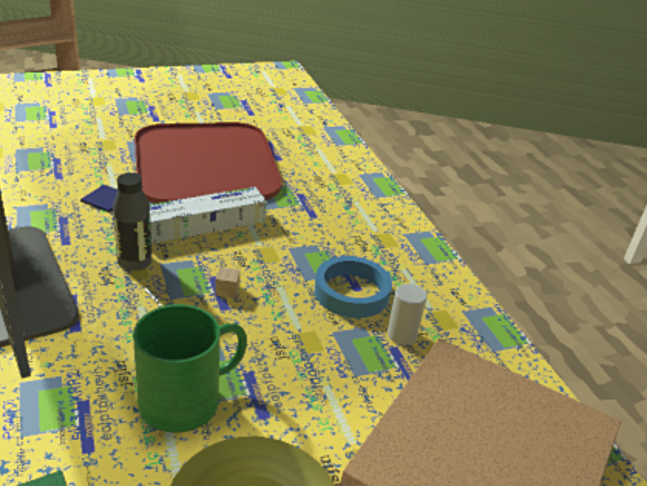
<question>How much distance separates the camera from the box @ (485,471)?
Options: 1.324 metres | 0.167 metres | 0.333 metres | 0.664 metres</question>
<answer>0.664 metres</answer>
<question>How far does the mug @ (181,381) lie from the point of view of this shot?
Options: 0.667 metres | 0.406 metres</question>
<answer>0.667 metres</answer>
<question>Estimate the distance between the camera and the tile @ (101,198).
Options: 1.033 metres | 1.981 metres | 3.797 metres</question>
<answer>1.033 metres</answer>
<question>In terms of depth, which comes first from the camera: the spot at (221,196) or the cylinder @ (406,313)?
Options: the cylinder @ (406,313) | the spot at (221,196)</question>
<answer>the cylinder @ (406,313)</answer>
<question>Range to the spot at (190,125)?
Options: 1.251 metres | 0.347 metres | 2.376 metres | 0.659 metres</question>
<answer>1.251 metres</answer>
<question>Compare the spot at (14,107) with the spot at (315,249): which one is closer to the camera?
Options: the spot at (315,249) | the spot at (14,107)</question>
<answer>the spot at (315,249)</answer>
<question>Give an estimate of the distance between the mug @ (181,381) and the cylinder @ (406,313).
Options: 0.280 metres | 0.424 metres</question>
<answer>0.280 metres</answer>
